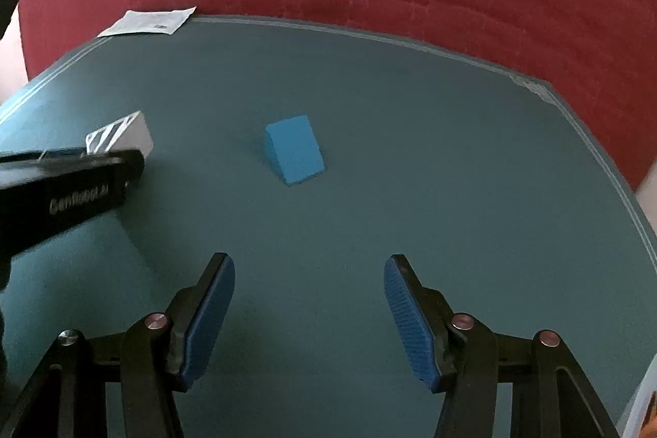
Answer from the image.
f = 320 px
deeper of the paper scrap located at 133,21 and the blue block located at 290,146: paper scrap
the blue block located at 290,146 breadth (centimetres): 3.6
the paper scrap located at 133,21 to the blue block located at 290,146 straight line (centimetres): 42.4
